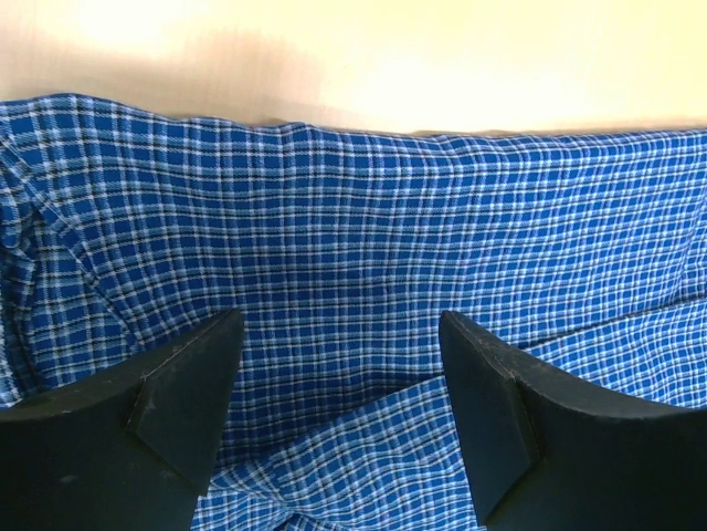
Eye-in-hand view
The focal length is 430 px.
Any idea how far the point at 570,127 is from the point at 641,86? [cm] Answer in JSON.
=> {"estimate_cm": 3.6}
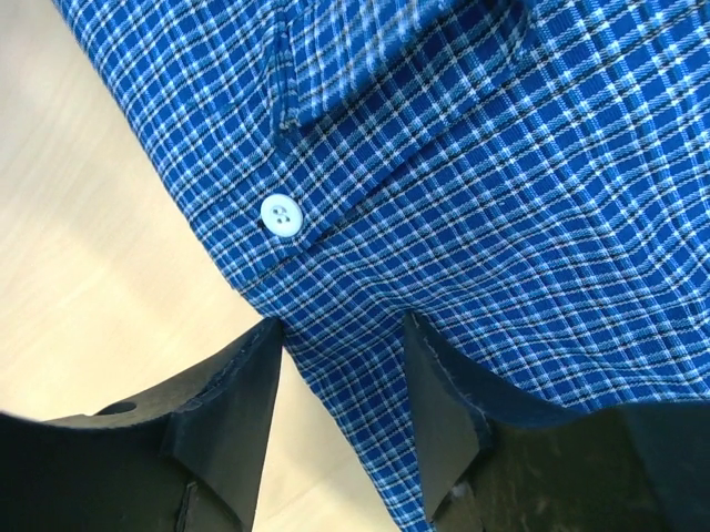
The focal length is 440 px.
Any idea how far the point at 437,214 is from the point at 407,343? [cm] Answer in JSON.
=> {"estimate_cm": 4.0}
